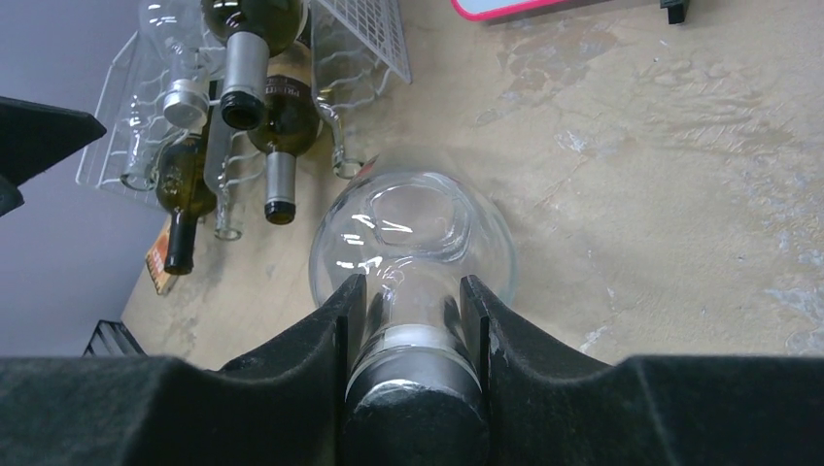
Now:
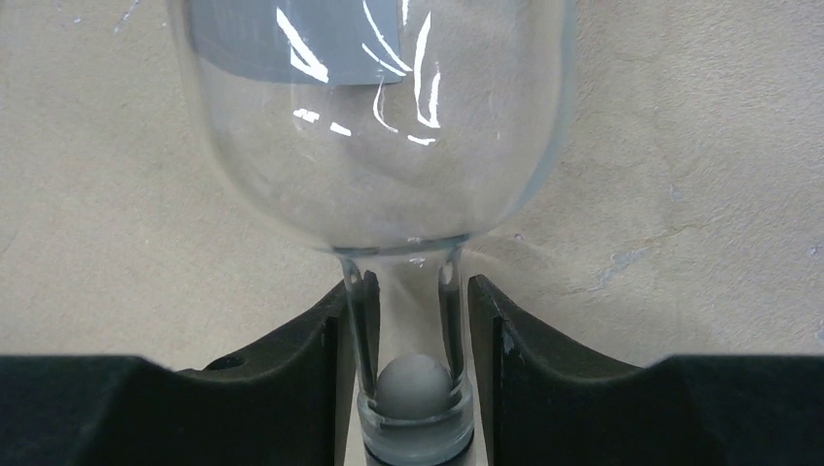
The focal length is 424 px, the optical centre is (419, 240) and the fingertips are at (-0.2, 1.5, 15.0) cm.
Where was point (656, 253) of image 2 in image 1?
[611, 328]
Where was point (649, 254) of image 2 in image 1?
[607, 330]
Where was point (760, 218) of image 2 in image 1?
[663, 297]
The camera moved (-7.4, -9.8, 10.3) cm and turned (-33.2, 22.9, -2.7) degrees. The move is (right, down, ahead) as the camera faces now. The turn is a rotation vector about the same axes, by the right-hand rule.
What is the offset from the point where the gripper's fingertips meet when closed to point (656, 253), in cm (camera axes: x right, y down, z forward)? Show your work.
In image 1: (611, 328)
Lens distortion: small
With the camera's turn undone = (611, 328) rotated by (33.2, -22.9, 2.7) degrees = (432, 78)
Shift in x = 432 - 656 = -224 px
Pixels from centre = 432 - 419 = 13 px
Depth = (focal length × move right - pixels from centre × move ahead) / shift = (424 × (-7.4) - 13 × 10.3) / (-224) = (-3137.6 - 133.9) / (-224) = -3271.5 / (-224) = 14.6 cm
Right of the camera = (x - centre x) × depth / focal length = (656 - 419) × 14.6 / 424 = 8.2 cm
Down from the camera = (y - centre y) × depth / focal length = (253 - 240) × 14.6 / 424 = 0.4 cm
Offset = (right, down, depth) - fingertips = (8.2, 0.4, 14.6) - (-0.2, 1.5, 15.0) = (8.4, -1.1, -0.4) cm
Is that point where the fingertips would close? no
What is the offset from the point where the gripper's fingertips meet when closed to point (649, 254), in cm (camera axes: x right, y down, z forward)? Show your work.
In image 1: (607, 330)
Lens distortion: small
With the camera's turn undone = (607, 330) rotated by (33.2, -22.9, 2.7) degrees = (428, 80)
Shift in x = 428 - 649 = -221 px
Pixels from centre = 428 - 419 = 9 px
Depth = (focal length × move right - pixels from centre × move ahead) / shift = (424 × (-7.4) - 9 × 10.3) / (-221) = (-3137.6 - 92.7) / (-221) = -3230.3 / (-221) = 14.6 cm
Right of the camera = (x - centre x) × depth / focal length = (649 - 419) × 14.6 / 424 = 7.9 cm
Down from the camera = (y - centre y) × depth / focal length = (254 - 240) × 14.6 / 424 = 0.5 cm
Offset = (right, down, depth) - fingertips = (7.9, 0.5, 14.6) - (-0.2, 1.5, 15.0) = (8.1, -1.0, -0.4) cm
Is that point where the fingertips would close? no
